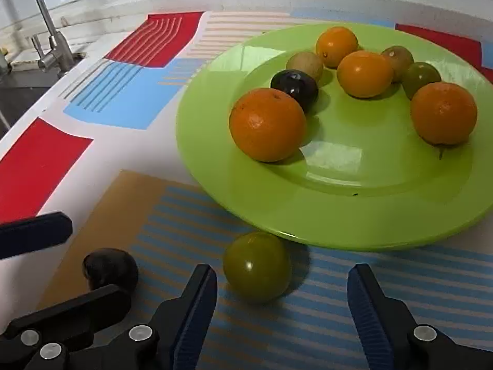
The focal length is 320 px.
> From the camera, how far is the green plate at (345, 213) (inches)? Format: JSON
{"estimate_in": 5.6}
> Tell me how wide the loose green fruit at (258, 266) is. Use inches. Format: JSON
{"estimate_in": 1.1}
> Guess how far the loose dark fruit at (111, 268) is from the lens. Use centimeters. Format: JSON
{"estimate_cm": 12.3}
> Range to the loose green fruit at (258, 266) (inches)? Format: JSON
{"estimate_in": 4.7}
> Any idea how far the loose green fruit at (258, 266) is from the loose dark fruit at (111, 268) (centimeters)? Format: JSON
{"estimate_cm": 6.6}
